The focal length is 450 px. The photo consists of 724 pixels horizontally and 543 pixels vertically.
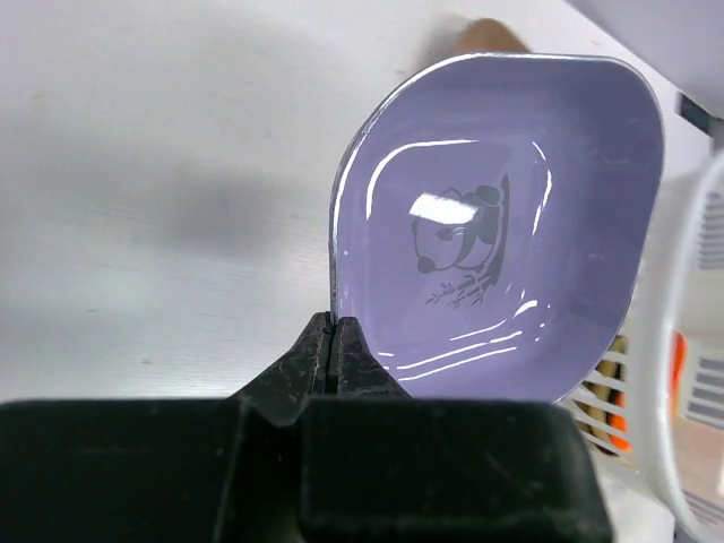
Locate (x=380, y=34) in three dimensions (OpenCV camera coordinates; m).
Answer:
(0.023, -0.207, 0.379)

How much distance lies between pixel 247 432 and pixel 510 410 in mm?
24

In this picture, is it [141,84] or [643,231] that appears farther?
[141,84]

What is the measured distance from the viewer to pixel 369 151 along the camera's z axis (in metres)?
0.151

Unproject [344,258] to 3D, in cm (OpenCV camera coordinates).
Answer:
(-0.3, -0.6, 16.2)

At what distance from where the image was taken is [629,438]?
13.53 inches

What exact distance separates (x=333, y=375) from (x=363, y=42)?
0.352m

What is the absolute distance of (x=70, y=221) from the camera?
0.889 feet

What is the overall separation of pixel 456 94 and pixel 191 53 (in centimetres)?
23.0

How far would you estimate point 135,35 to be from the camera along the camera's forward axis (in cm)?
28.5

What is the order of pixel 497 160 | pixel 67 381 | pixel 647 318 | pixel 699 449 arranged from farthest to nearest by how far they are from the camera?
pixel 699 449, pixel 647 318, pixel 67 381, pixel 497 160

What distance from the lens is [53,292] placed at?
0.879 feet

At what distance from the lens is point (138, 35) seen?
0.938ft

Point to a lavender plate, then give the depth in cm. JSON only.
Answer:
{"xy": [498, 215], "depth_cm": 18.2}

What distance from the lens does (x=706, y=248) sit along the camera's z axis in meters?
0.520

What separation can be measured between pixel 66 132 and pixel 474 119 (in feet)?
0.807

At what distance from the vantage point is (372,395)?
0.267 ft
